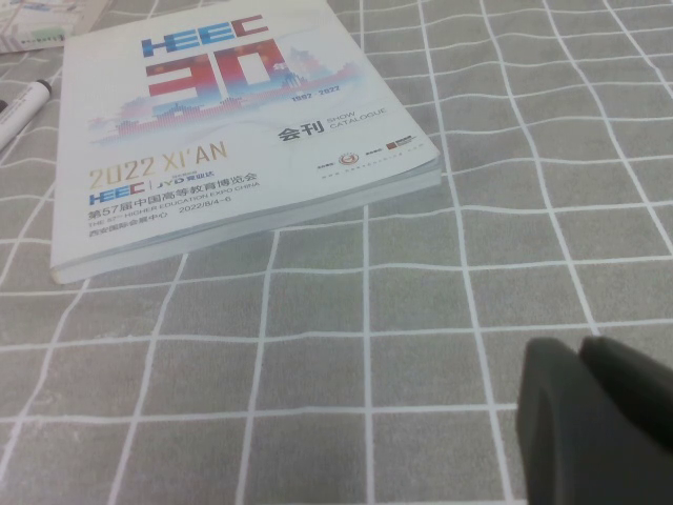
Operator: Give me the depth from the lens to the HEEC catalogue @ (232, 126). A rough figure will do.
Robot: 0.37 m
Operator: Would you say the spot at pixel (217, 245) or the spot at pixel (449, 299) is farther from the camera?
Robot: The spot at pixel (217, 245)
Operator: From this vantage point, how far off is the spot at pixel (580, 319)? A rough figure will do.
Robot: 0.26 m
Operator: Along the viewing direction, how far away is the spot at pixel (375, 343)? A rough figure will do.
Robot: 0.26 m
